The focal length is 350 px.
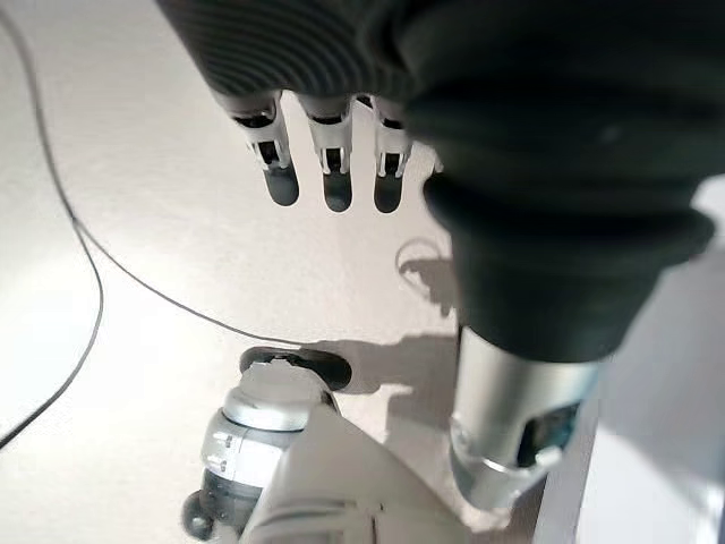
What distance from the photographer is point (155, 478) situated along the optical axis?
0.563 metres

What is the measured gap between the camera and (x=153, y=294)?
607 mm

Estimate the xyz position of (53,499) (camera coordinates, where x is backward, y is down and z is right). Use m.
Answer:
(-0.530, 0.307, -0.462)

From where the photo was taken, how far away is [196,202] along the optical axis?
2.189 ft

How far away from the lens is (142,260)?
0.630m

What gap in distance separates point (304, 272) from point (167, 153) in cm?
34.0

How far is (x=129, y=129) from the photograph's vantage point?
2.171 feet

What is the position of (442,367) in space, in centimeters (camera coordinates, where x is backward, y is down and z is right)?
(-71.4, 14.4, 17.4)

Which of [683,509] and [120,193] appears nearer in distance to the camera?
[683,509]

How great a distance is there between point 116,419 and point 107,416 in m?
0.015

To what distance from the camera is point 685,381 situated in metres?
0.468

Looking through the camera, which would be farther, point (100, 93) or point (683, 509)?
point (100, 93)

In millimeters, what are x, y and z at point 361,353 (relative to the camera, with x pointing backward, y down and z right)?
(-689, 110, 8)

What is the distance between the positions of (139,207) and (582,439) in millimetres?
869

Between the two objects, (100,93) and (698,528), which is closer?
(698,528)

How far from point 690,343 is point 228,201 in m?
0.777

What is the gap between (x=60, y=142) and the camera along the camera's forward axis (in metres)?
0.636

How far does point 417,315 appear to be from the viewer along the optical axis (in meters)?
0.717

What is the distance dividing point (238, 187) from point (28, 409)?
1.658 feet

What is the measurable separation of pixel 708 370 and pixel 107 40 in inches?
44.30

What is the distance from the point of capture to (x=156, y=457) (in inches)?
22.35
